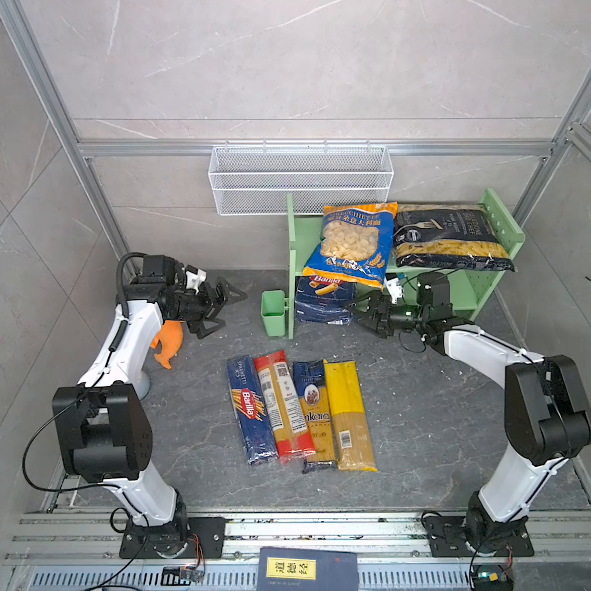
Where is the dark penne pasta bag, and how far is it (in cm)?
(428, 237), 83.5 cm
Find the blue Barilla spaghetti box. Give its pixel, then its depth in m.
(248, 394), 0.908 m
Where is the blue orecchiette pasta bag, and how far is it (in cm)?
(355, 241), 82.3 cm
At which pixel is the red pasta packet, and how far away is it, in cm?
(292, 435), 85.4 cm
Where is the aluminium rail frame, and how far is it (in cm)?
(49, 553), 74.1 cm
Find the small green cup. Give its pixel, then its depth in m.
(274, 318), 1.006 m
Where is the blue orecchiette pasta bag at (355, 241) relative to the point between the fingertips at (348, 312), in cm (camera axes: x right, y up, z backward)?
0.7, 15.9, 5.9
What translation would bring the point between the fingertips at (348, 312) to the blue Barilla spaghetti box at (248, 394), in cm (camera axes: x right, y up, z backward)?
-23.8, -19.9, -2.7
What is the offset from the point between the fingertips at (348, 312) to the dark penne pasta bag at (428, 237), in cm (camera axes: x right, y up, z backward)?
17.0, 17.0, 4.6
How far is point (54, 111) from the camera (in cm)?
84.6
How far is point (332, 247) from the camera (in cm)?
80.5
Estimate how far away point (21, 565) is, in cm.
72.4
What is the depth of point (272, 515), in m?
0.787
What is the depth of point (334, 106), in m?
0.874
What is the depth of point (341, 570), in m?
0.705
